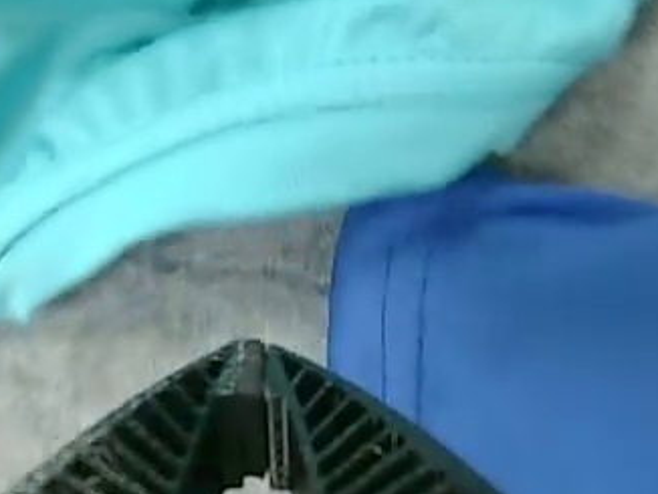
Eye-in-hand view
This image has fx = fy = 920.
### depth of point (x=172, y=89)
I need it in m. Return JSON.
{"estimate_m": 0.156}

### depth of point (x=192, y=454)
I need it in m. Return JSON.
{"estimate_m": 0.103}

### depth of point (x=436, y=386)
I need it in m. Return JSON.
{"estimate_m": 0.178}

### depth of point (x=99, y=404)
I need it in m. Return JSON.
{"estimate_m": 0.194}

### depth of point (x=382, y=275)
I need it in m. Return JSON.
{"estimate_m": 0.178}

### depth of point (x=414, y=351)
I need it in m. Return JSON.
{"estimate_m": 0.179}

